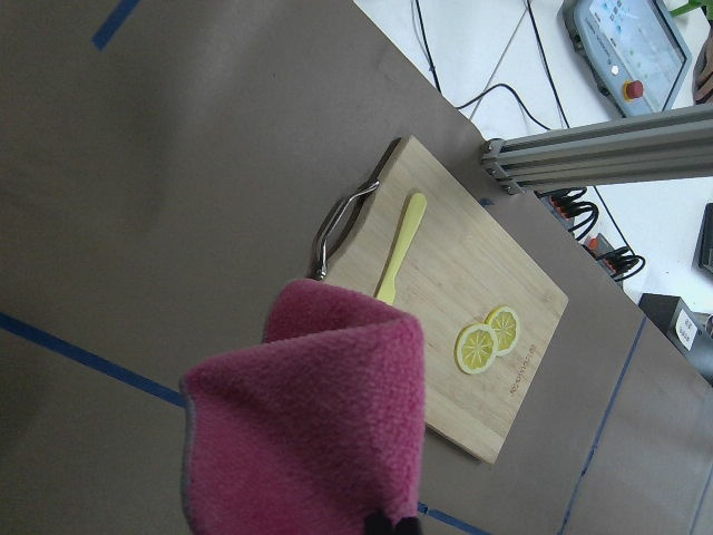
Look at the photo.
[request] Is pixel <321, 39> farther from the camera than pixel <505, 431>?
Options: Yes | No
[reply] No
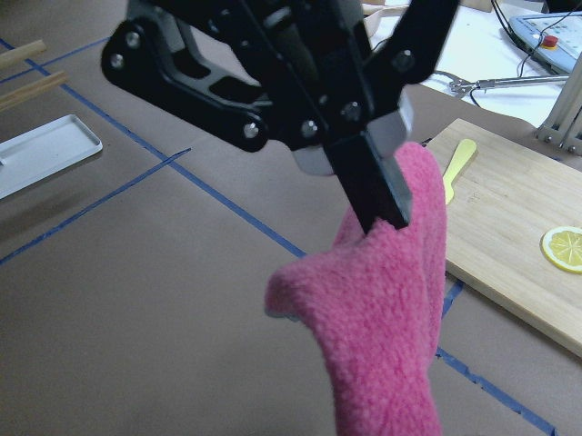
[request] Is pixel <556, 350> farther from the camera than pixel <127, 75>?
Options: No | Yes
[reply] Yes
